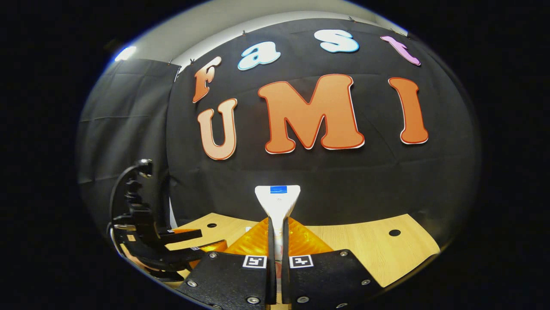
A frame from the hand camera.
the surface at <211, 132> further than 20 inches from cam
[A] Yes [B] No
A

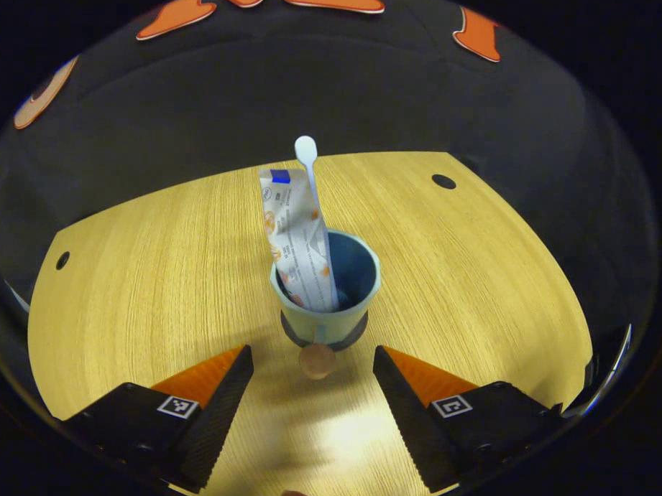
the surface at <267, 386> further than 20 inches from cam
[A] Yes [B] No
B

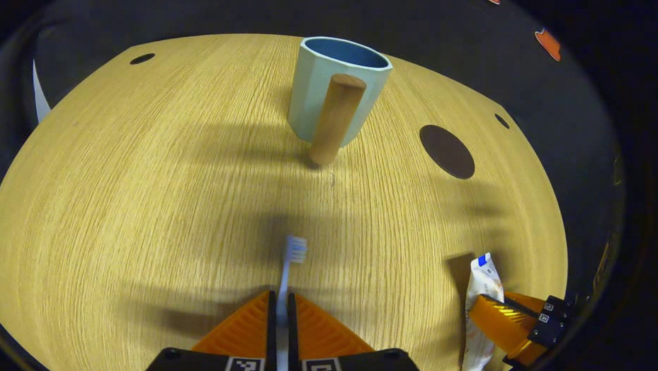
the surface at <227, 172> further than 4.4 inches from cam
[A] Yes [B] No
A

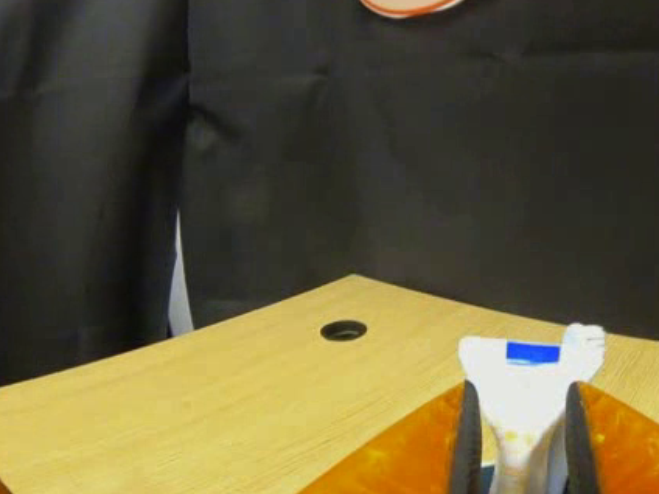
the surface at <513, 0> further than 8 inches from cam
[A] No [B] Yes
B

